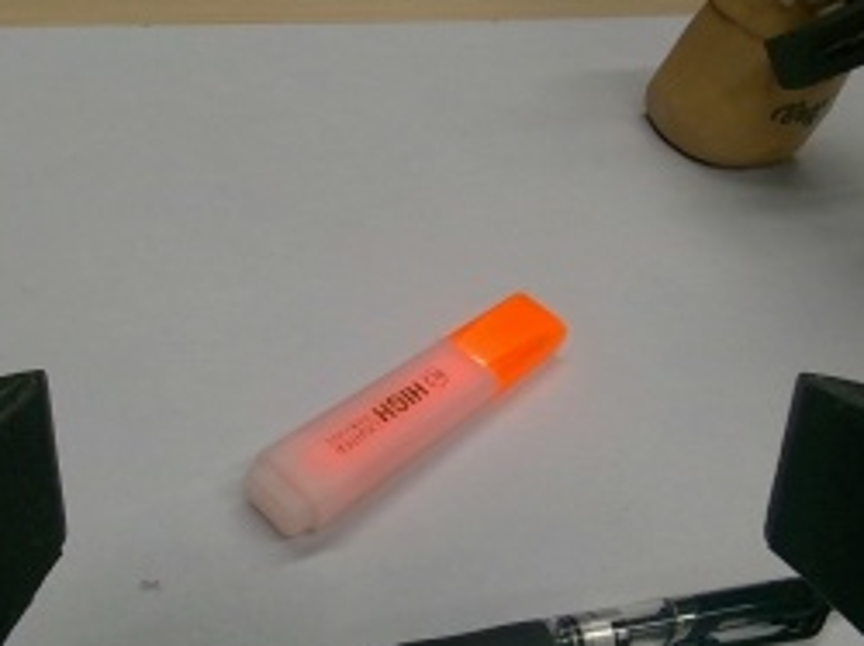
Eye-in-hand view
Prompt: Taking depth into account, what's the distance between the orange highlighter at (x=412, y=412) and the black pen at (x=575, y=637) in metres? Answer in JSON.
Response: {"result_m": 0.071}

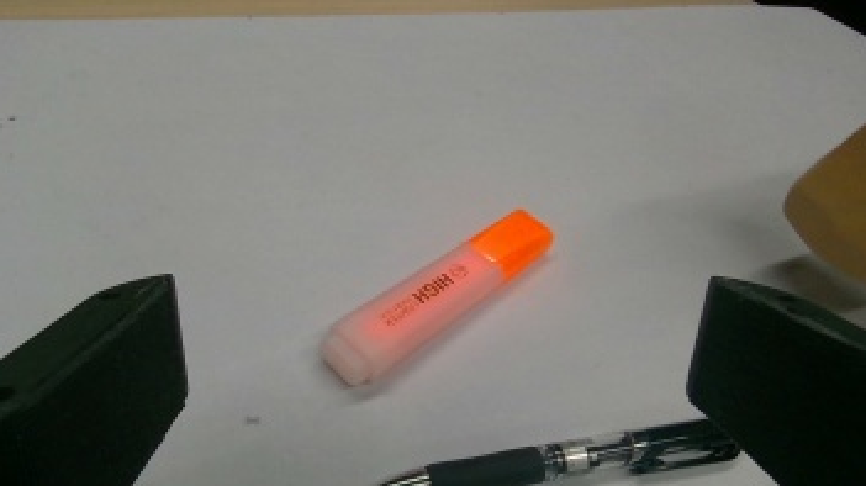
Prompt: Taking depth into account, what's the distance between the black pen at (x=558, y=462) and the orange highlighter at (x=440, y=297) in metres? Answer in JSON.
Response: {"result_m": 0.071}

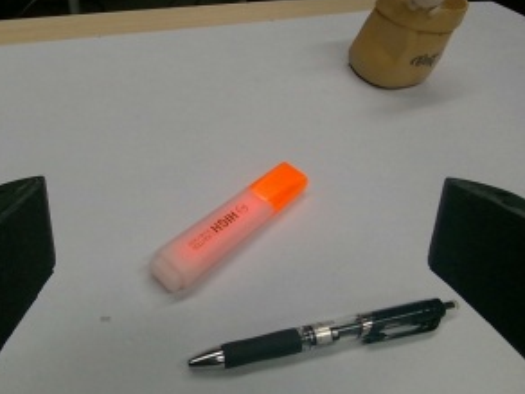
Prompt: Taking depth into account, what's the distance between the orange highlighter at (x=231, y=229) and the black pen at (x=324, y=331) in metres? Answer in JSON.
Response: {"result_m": 0.072}

